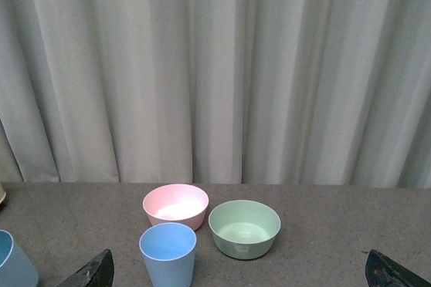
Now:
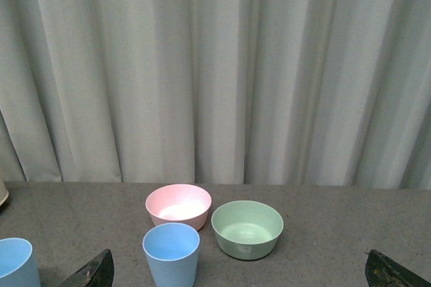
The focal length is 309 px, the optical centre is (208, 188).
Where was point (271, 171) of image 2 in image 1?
[269, 171]
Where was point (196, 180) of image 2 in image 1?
[194, 180]
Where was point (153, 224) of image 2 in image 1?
[150, 224]
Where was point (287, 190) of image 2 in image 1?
[285, 189]
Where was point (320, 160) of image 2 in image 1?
[318, 160]
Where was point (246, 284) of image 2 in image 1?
[243, 283]
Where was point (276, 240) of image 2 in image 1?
[273, 239]
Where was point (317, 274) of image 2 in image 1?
[314, 273]
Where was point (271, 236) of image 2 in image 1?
[268, 235]
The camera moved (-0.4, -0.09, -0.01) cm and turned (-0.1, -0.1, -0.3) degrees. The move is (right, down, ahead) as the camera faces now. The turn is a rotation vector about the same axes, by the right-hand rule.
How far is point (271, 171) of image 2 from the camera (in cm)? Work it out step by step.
In image 1: (269, 171)
Lens distortion: small
Without the rotation = (269, 171) rotated by (0.1, 0.1, 0.3) degrees = (270, 171)
Shift in x = 270 − 271 = -1 px, too small to triangulate
Estimated depth ≈ 71.9 cm
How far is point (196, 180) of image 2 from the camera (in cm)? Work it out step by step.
In image 1: (194, 180)
Lens distortion: small
Without the rotation = (194, 180) rotated by (0.1, 0.1, 0.3) degrees = (195, 179)
Shift in x = 195 − 196 = -1 px, too small to triangulate
Estimated depth ≈ 74.4 cm
